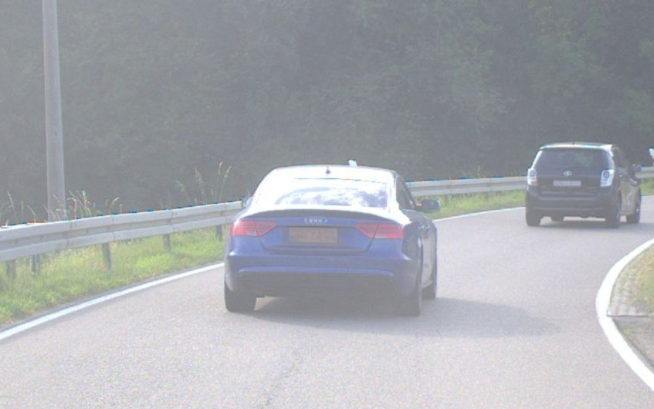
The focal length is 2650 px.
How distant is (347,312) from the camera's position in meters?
25.2

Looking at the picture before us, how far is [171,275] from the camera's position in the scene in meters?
30.5

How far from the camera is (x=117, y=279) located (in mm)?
28441

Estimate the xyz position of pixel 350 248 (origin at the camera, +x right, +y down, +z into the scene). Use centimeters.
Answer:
(21, 38, 2324)

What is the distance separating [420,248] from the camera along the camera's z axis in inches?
915

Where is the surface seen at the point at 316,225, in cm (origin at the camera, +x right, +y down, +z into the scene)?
(-9, 18, 2312)

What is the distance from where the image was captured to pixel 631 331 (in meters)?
23.7

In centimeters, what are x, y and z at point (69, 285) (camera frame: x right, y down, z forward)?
(-258, 81, 2647)

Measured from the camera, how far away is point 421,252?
23207 mm

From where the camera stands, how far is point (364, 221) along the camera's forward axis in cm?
2309

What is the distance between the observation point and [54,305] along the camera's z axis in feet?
79.9

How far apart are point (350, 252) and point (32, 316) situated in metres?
2.83

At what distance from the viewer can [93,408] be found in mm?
16205
